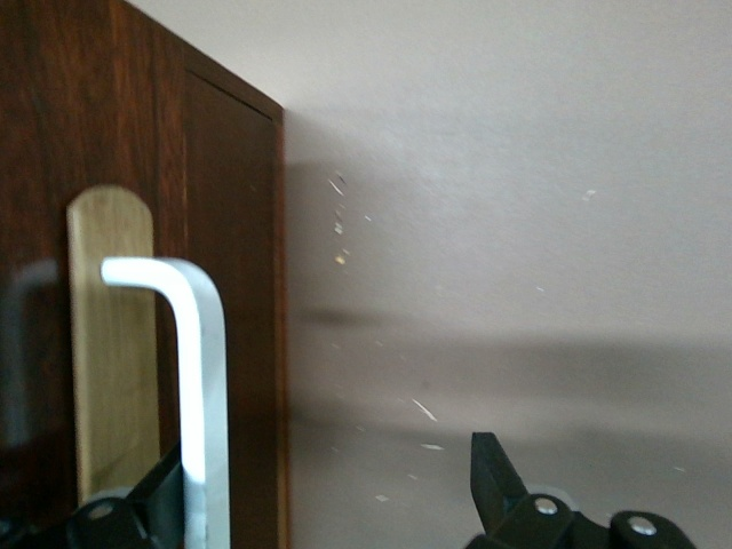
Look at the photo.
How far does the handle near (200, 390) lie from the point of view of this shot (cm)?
12.4 cm.
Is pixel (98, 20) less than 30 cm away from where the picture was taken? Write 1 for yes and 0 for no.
1
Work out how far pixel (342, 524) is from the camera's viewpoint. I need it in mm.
279 mm.
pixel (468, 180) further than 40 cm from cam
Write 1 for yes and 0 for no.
0
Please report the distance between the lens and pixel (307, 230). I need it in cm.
27.4 cm.
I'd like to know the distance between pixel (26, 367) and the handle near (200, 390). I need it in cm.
4.5 cm.
